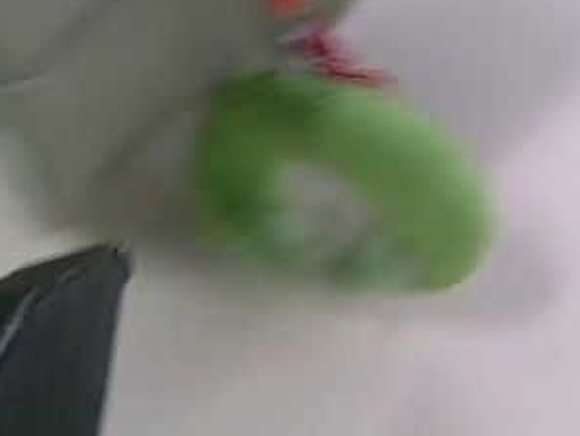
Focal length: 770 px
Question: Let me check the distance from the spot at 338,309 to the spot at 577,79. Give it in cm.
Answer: roughly 10.0 cm

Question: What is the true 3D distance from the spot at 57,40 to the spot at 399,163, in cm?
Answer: roughly 6.0 cm

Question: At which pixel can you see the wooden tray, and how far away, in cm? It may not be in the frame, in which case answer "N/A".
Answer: N/A

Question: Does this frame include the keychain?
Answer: yes

